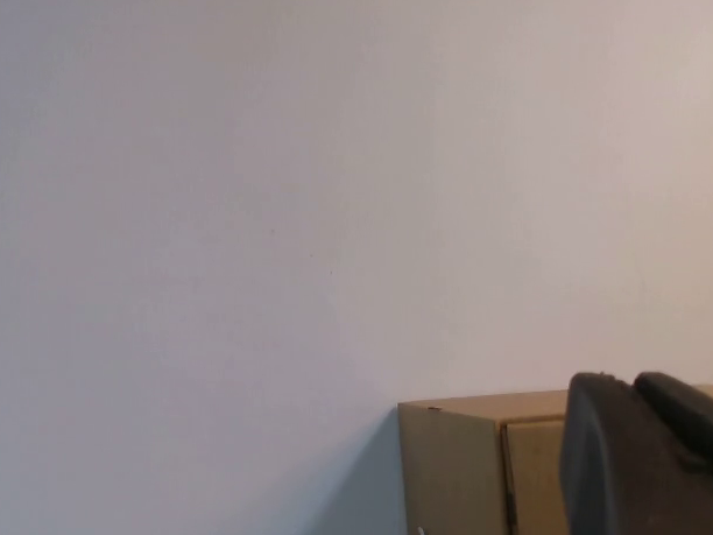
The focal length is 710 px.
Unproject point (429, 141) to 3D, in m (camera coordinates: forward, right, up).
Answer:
(0.367, 0.038, 0.065)

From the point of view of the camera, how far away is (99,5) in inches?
13.66

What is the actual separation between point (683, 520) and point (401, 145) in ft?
0.994

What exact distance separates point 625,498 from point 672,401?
3.0 cm

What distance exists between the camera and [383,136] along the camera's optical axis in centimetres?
36.3

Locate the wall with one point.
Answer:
(275, 219)

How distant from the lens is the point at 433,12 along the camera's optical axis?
380 millimetres

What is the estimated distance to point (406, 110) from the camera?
0.368 metres

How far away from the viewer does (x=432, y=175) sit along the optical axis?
1.195ft

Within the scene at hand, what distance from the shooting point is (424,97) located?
37.1 cm

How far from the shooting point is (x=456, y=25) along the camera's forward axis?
381 millimetres

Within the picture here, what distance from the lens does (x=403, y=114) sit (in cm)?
36.7

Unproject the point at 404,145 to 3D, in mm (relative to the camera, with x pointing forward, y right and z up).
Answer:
(364, 25, 63)
